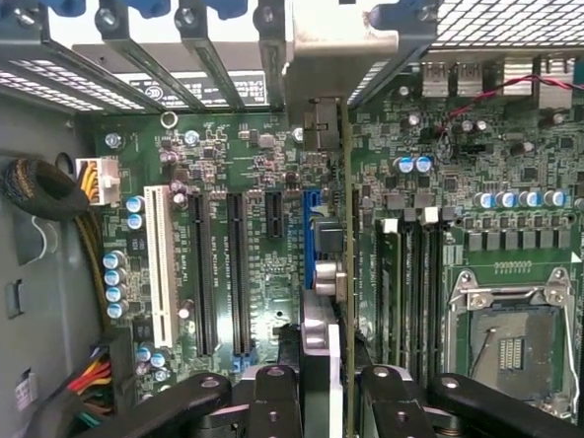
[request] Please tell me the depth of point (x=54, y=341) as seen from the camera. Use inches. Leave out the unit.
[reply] 7.1
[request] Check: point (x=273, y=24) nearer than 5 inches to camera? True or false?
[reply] true
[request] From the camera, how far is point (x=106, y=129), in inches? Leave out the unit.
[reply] 8.2
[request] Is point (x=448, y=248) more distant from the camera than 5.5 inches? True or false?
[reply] true
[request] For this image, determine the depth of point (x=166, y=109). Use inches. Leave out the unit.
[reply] 7.8
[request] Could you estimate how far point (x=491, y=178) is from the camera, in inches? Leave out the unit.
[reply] 8.5
